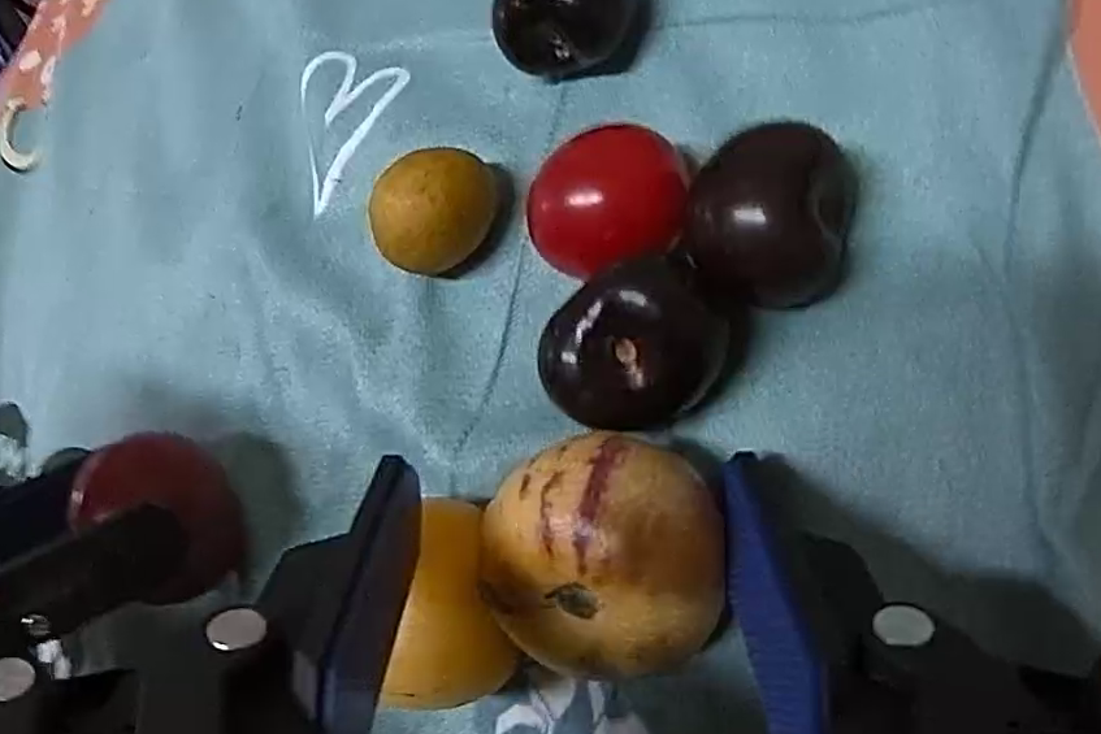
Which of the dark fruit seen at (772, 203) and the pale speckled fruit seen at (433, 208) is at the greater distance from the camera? The pale speckled fruit.
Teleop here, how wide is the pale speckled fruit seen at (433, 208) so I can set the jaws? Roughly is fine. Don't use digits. Three centimetres.
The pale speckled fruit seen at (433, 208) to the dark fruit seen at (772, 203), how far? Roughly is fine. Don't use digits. Seven centimetres.
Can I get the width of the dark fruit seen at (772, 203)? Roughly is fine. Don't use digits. Three centimetres.
